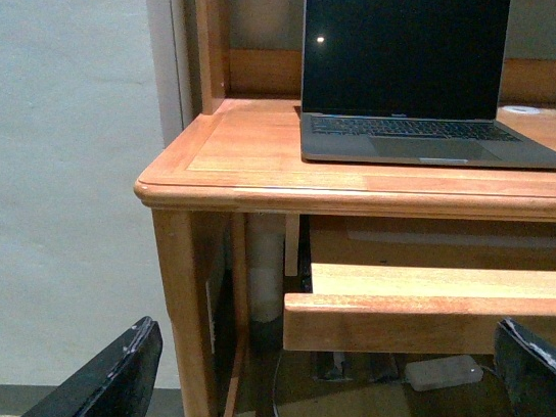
gap fingertips the pull-out wooden tray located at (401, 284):
30.2 cm
